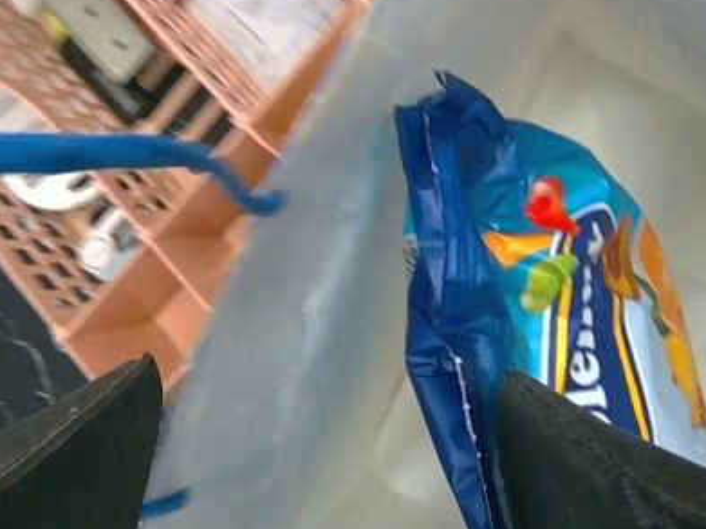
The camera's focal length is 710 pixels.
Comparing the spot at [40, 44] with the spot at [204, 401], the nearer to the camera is the spot at [204, 401].
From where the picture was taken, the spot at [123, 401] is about 12.5cm away.
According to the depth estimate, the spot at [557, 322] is 16.4cm from the camera.
